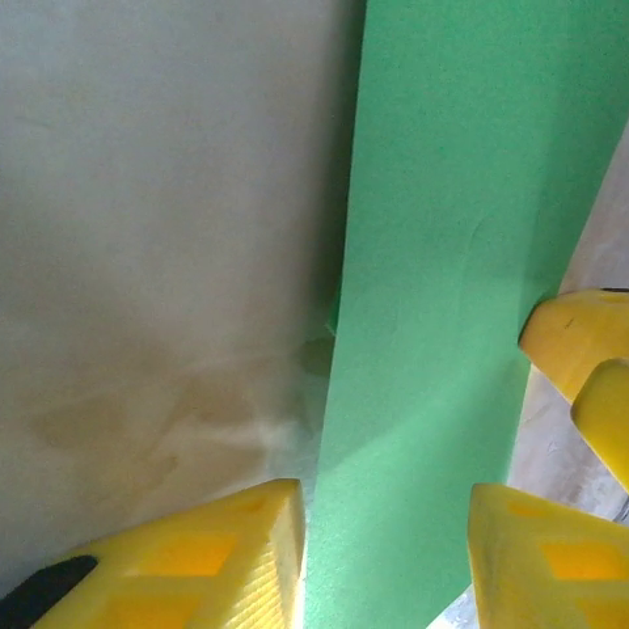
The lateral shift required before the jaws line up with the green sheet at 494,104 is 0.019 m to the right.
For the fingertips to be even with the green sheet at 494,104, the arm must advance 0.030 m.
